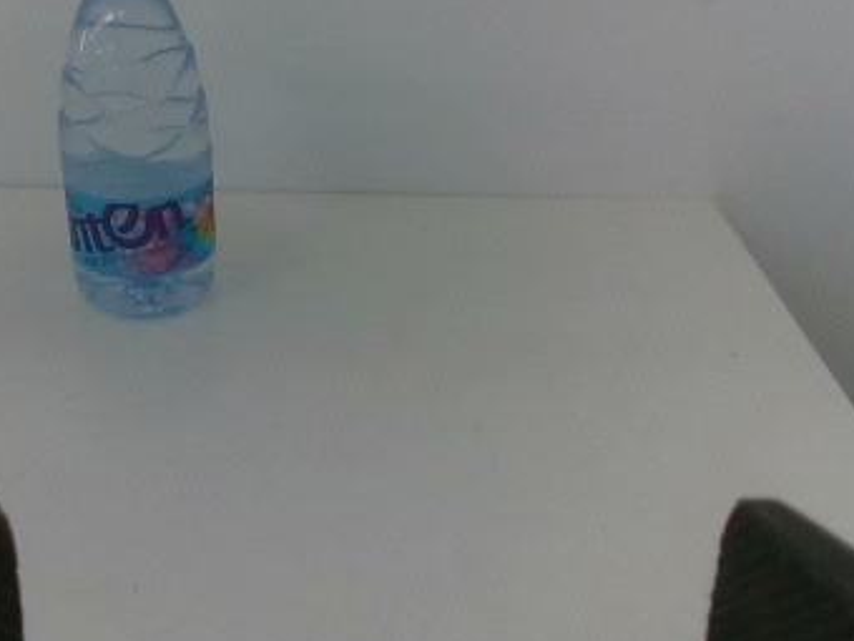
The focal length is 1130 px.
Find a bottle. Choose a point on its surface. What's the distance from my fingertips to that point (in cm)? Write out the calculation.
Where the fingertips would meet: pixel (359, 593), depth ~ 11.9 cm
Bottle: pixel (136, 142), depth ~ 48.2 cm
Ahead = object depth - fingertip depth = 48.2 - 11.9 = 36.3 cm
Right of the fingertips ~ -7.2 cm
Down from the fingertips ~ -9.4 cm
Total distance = sqrt(ahead**2 + right**2 + down**2) = sqrt(36.3**2 + (-7.2)**2 + (-9.4)**2) = 38.2 cm
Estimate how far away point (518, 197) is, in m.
0.657
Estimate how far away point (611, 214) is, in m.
0.637
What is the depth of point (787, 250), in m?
0.670
